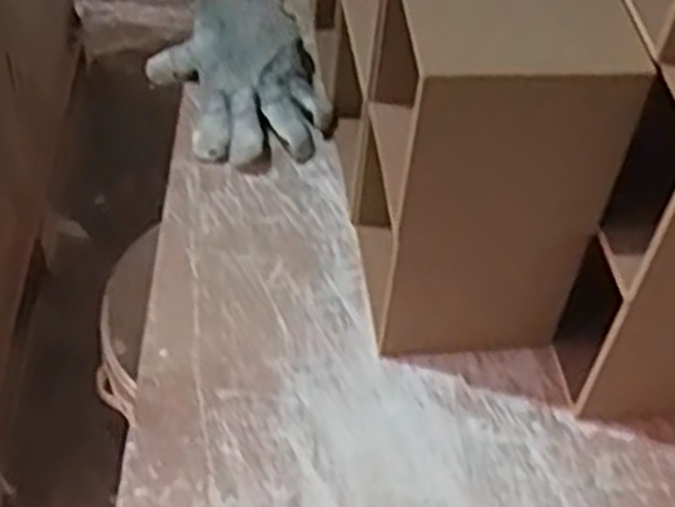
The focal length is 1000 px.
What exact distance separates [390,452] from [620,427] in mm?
138

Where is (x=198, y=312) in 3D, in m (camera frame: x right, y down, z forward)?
(-0.087, 0.037, 0.625)

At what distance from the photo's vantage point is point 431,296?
58.2cm

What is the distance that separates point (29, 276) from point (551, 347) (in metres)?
0.992

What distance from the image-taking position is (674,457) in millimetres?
589

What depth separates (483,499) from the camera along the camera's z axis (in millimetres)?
552

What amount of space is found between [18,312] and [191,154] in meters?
0.803

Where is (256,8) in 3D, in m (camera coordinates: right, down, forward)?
(-0.063, -0.191, 0.775)

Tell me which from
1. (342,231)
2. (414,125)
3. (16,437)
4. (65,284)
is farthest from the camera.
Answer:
(65,284)

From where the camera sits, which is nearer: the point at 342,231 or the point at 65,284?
the point at 342,231

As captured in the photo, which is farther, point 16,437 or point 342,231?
point 16,437

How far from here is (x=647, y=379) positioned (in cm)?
56.7

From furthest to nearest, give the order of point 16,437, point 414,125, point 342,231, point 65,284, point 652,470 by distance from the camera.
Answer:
1. point 65,284
2. point 16,437
3. point 342,231
4. point 652,470
5. point 414,125

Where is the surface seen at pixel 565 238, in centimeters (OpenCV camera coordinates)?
(12.3, -0.8, 54.8)

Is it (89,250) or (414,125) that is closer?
(414,125)

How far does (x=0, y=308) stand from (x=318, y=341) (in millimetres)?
887

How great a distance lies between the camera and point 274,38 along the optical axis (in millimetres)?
758

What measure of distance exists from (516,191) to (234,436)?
0.210 meters

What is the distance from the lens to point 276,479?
55.4cm

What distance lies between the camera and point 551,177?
512 mm

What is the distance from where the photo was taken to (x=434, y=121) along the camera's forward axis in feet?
1.562

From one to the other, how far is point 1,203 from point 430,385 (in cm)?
89.6

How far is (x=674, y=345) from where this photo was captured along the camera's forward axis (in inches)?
21.41
